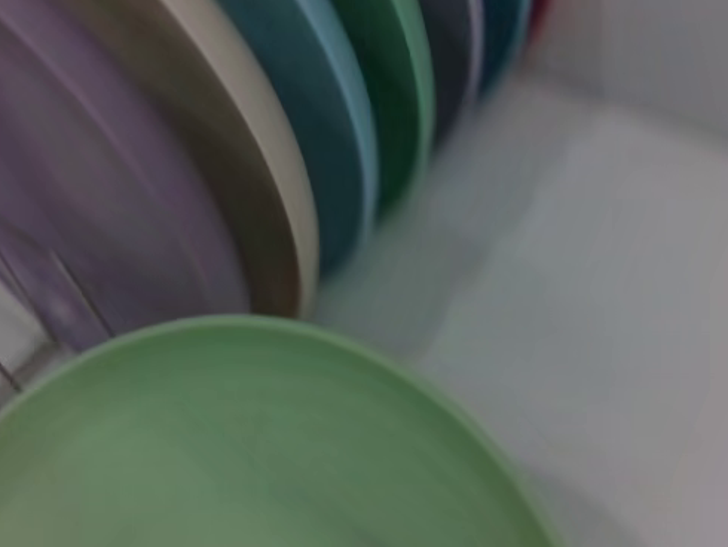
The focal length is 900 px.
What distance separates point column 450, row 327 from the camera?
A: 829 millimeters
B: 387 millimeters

B: 387 millimeters

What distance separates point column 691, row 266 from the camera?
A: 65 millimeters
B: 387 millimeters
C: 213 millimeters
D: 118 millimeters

B: 387 millimeters

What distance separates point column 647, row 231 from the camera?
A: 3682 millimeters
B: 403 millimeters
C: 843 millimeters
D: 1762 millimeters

B: 403 millimeters

